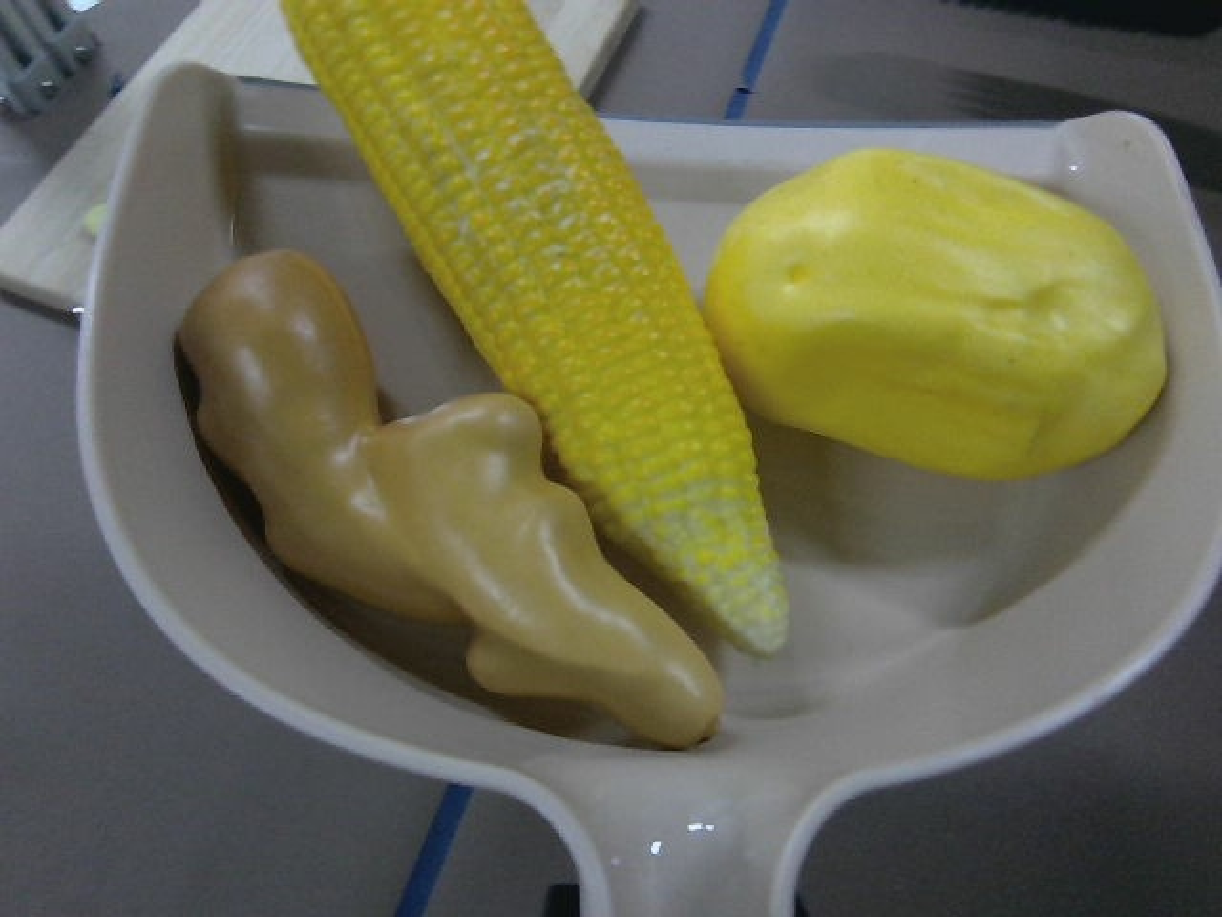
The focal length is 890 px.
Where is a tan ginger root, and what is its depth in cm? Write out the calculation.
Pixel: (430, 516)
Opposite edges: (180, 332), (721, 695)
Size in the image = √((721 - 180)² + (695 - 332)²) = 651 px
Physical size ≈ 12.6 cm
Depth = focal length · physical size / size in the image = 890 · 12.6 / 651 = 17.2 cm
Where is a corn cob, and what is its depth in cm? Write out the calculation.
Pixel: (524, 211)
Opposite edges: (481, 353), (667, 245)
Size in the image = √((667 - 481)² + (353 - 245)²) = 215 px
Physical size ≈ 4.4 cm
Depth = focal length · physical size / size in the image = 890 · 4.4 / 215 = 18.2 cm
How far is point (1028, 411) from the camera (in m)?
0.17
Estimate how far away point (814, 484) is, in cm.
20.7
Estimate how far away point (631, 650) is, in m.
0.15
